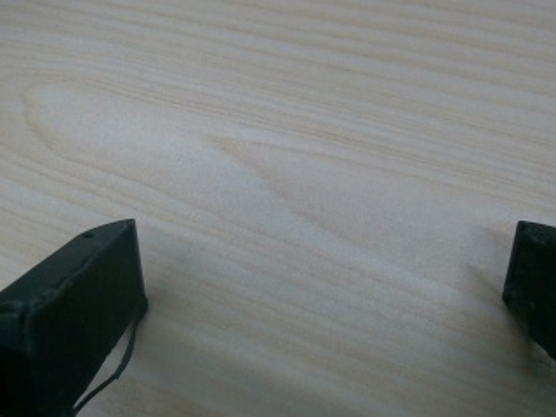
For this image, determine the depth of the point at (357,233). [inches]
4.1
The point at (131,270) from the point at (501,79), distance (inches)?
5.3
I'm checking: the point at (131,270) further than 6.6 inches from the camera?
nope
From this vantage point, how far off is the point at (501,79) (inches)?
5.1
